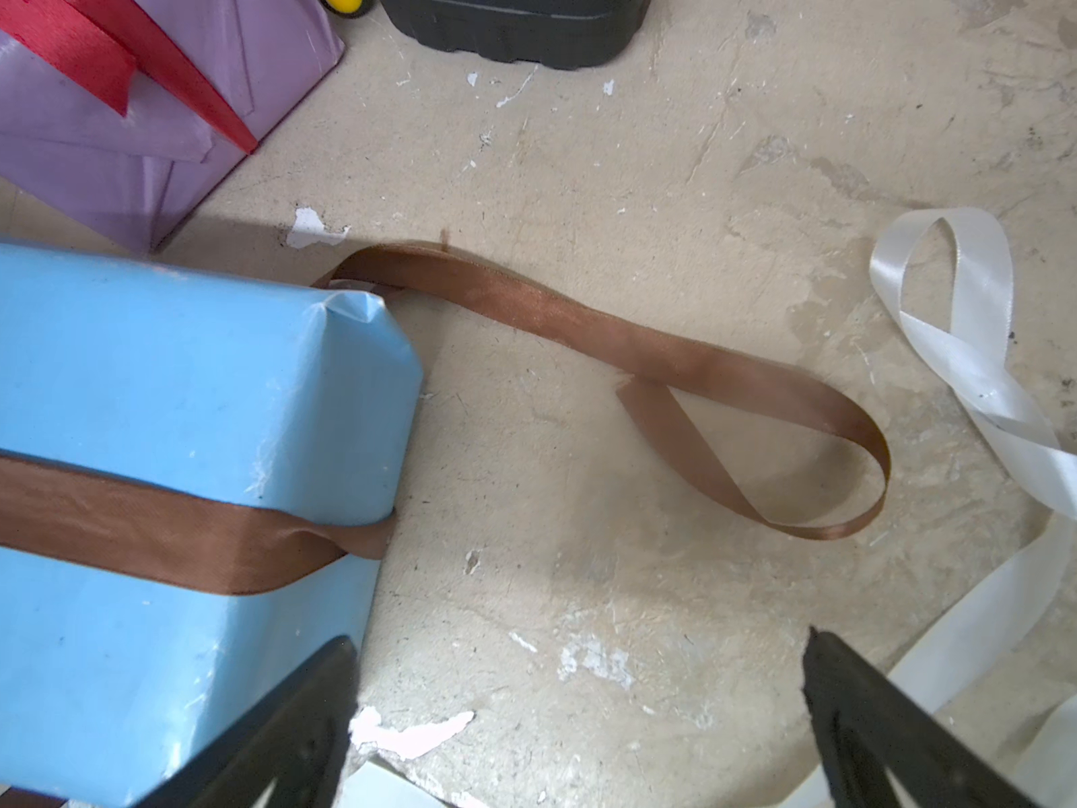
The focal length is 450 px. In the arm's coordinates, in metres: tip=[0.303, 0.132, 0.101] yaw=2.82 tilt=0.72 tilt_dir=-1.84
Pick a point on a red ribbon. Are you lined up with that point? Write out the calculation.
Red ribbon: at (99, 40)
Going straight down, the gripper lands at: (591, 597)
Offset right in the picture ≈ -0.175 m
Offset up in the picture ≈ 0.182 m
Picture right, in the arm's axes = (cos(yaw), sin(yaw)) = (cos(2.82), sin(2.82)) = (-0.949, 0.316)
Picture up, in the arm's axes = (-sin(yaw), cos(yaw)) = (-0.316, -0.949)
Move = offset right × picture right + offset up × picture up = -0.175 × (-0.949, 0.316) + 0.182 × (-0.316, -0.949) = (0.109, -0.228) m
Goal = tip + move = (0.303, 0.132) + (0.109, -0.228) = (0.412, -0.096) m
Distance to move = √(0.109² + (-0.228)²) = 0.253 m
Lined up (within 0.02 m)? 0.253 ≥ 0.02, so no
